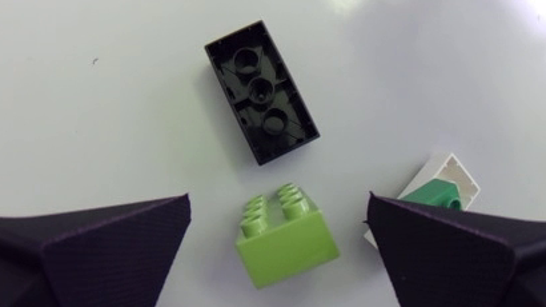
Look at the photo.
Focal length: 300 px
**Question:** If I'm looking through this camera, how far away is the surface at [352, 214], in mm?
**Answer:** Around 162 mm.

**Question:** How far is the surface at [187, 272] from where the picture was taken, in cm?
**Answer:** Around 16.1 cm.

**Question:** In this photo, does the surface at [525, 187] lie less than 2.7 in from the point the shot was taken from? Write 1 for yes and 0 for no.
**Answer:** 0

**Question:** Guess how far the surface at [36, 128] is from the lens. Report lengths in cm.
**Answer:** The depth is 15.8 cm.

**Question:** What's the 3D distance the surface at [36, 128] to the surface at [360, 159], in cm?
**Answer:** Approximately 20.8 cm.

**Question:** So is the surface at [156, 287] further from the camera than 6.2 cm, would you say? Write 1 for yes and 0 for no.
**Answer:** 1

